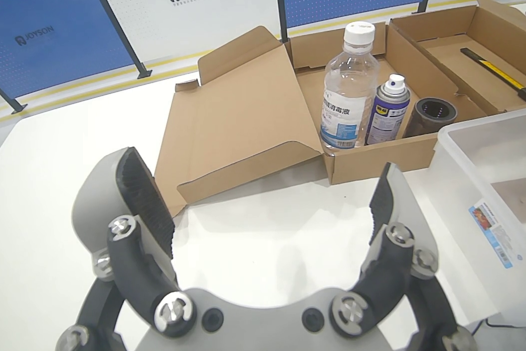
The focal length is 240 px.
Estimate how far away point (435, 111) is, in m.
0.315
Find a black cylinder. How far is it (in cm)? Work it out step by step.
Position in the image: (430, 113)
Edges: (410, 118), (456, 110)
Apparent size = √((456 − 410)² + (118 − 110)²) = 47 px
True size ≈ 5.7 cm
Distance = focal length × true size ÷ apparent size = 240 × 5.7 ÷ 47 = 29.1 cm
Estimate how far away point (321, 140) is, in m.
0.368
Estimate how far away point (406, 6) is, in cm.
233.3
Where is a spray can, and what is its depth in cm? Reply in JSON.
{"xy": [393, 95], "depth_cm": 29.5}
